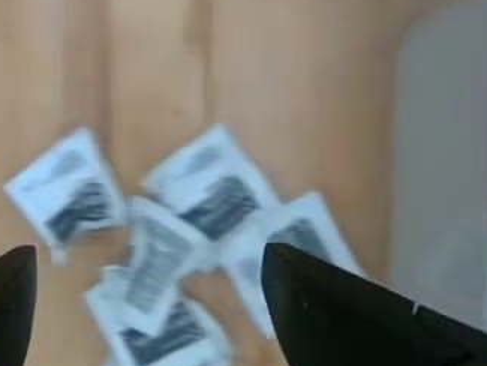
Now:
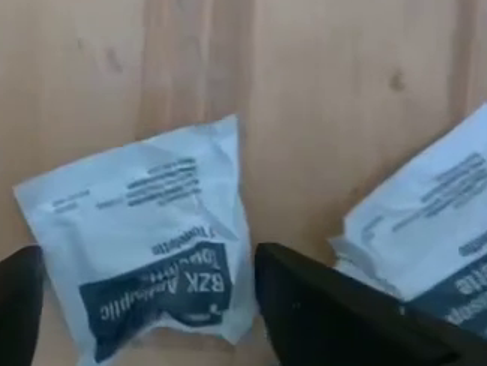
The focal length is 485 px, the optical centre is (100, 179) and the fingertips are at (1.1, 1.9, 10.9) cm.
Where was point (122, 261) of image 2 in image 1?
[58, 204]
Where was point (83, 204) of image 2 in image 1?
[35, 186]
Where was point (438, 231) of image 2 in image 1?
[193, 181]
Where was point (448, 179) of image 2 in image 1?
[198, 157]
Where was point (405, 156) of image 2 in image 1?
[178, 147]
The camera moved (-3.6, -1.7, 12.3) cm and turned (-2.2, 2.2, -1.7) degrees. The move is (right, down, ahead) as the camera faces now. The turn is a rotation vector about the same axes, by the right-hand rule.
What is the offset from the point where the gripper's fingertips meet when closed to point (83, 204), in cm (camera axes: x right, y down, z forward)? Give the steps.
Same point in image 1: (35, 186)
Lens distortion: small
With the camera's turn undone = (35, 186) rotated by (2.2, -2.2, 1.7) degrees = (16, 165)
Parallax in x = 16 - 83 = -67 px
Pixels from centre = 16 - 100 = -84 px
Depth = (focal length · move right - pixels from centre · move ahead) / parallax = (485 · (-3.6) - (-84) · 12.3) / (-67) = (-1746 - (-1033.2)) / (-67) = -712.8 / (-67) = 10.6 cm
Right of the camera = (x - centre x) · depth / focal length = (83 - 100) · 10.6 / 485 = -0.4 cm
Down from the camera = (y - centre y) · depth / focal length = (204 - 179) · 10.6 / 485 = 0.5 cm
Offset = (right, down, depth) - fingertips = (-0.4, 0.5, 10.6) - (1.1, 1.9, 10.9) = (-1.5, -1.4, -0.3) cm
If I closed now, would that point be between the fingertips? maybe
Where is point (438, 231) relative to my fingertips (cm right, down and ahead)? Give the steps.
Same point in image 1: (193, 181)
Lens distortion: small
With the camera's turn undone = (193, 181) rotated by (2.2, -2.2, 1.7) degrees = (174, 165)
Parallax in x = 174 - 438 = -264 px
Pixels from centre = 174 - 100 = 74 px
Depth = (focal length · move right - pixels from centre · move ahead) / parallax = (485 · (-3.6) - 74 · 12.3) / (-264) = (-1746 - 910.2) / (-264) = -2656.2 / (-264) = 10.1 cm
Right of the camera = (x - centre x) · depth / focal length = (438 - 100) · 10.1 / 485 = 7.0 cm
Down from the camera = (y - centre y) · depth / focal length = (231 - 179) · 10.1 / 485 = 1.1 cm
Offset = (right, down, depth) - fingertips = (7.0, 1.1, 10.1) - (1.1, 1.9, 10.9) = (5.9, -0.8, -0.8) cm
If I closed now, would that point be between the fingertips? no
